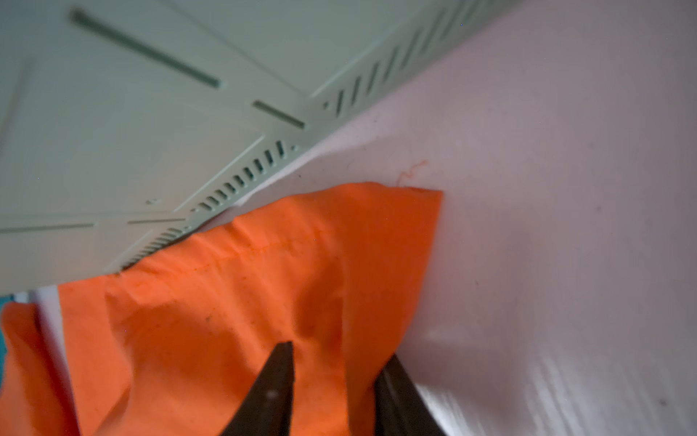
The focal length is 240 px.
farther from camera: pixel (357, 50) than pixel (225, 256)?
no
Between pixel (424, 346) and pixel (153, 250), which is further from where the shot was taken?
pixel (153, 250)
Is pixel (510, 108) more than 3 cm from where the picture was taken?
yes
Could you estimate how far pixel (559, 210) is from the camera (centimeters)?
around 7.2 cm
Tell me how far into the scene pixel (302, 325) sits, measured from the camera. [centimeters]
around 9.6 cm
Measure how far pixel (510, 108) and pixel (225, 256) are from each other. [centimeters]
around 12.6 cm
